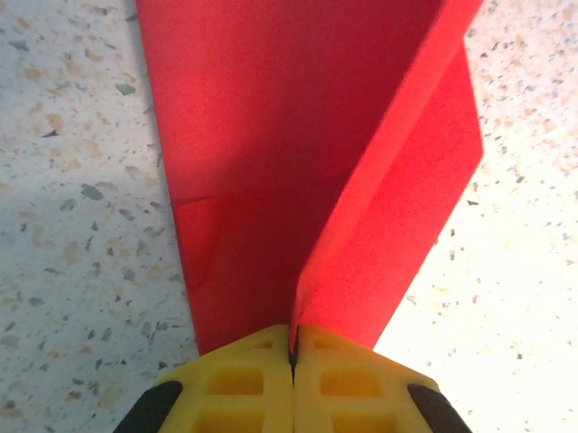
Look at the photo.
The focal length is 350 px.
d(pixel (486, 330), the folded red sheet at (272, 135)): 9.2 centimetres
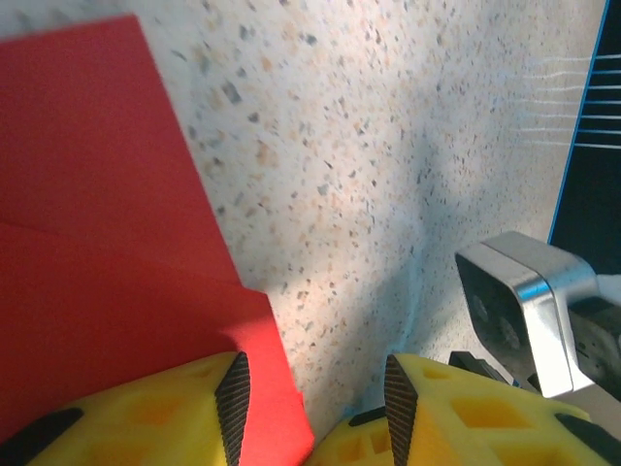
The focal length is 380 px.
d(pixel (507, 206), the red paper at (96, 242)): 28.4 centimetres
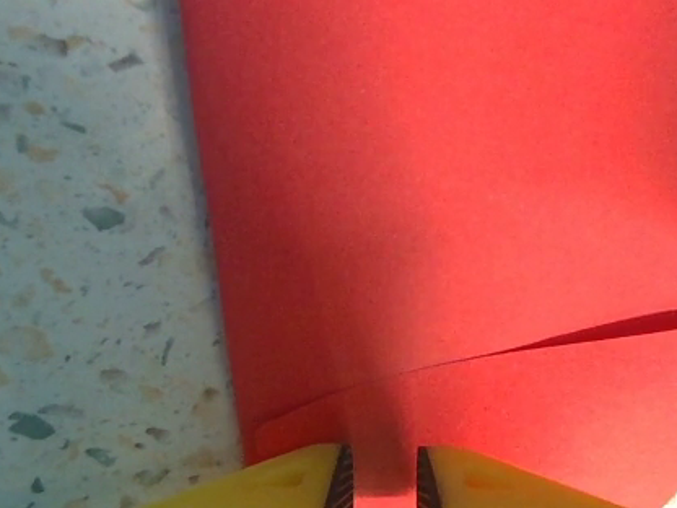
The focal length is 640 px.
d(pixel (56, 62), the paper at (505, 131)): 5.9 centimetres
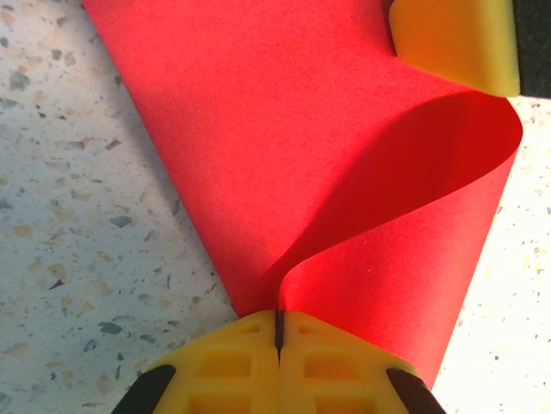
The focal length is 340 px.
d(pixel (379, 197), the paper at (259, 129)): 4.2 centimetres
